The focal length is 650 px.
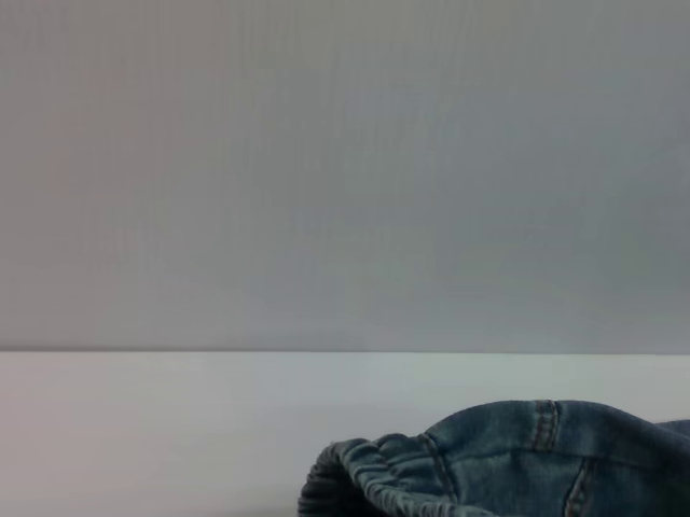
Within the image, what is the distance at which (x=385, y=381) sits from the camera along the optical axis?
423 millimetres

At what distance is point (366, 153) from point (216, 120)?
8.3cm

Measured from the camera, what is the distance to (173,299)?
1.358ft

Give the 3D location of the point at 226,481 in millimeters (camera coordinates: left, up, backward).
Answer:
(59, -118, -352)

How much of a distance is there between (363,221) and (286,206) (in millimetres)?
47

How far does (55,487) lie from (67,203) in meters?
0.152

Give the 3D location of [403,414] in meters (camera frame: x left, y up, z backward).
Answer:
(-0.041, -0.094, -0.403)

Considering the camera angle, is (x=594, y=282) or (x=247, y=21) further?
(x=594, y=282)

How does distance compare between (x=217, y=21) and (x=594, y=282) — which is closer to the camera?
(x=217, y=21)

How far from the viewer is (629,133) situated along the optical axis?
372 mm

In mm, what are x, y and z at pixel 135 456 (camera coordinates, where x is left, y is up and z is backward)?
(110, -106, -360)

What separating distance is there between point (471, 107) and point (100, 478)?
0.911ft

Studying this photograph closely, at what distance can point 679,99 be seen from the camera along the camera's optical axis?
362 mm

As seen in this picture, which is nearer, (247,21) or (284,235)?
(247,21)

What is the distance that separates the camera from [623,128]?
37.0cm

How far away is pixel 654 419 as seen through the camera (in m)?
0.417

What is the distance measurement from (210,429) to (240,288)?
8.8 cm

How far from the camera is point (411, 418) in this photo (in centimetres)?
40.0

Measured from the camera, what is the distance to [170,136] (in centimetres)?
34.8

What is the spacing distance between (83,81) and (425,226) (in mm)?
204

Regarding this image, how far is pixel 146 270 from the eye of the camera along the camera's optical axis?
15.71 inches
